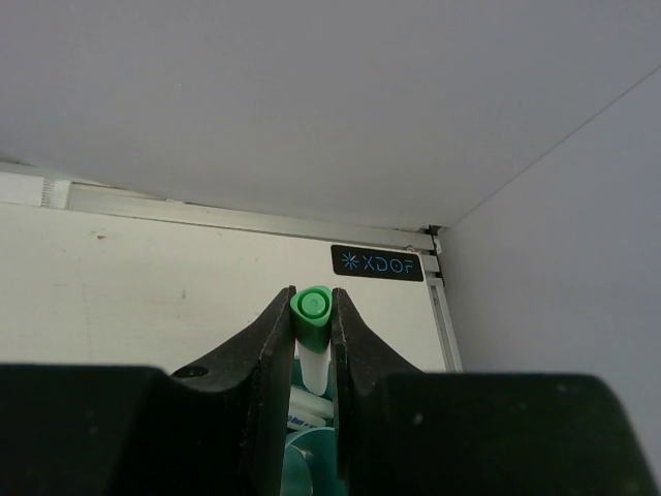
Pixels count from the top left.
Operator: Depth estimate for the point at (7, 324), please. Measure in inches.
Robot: Around 10.8 inches.
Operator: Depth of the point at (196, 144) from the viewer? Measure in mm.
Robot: Looks like 337 millimeters.
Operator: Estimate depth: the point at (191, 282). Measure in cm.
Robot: It's roughly 34.2 centimeters from the lens.
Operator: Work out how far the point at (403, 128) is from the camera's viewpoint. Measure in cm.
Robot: The point at (403, 128) sits about 34.7 centimeters away.
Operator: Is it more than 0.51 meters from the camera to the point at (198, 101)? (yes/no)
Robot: No.
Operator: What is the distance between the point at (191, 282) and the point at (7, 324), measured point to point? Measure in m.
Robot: Close to 0.126 meters.
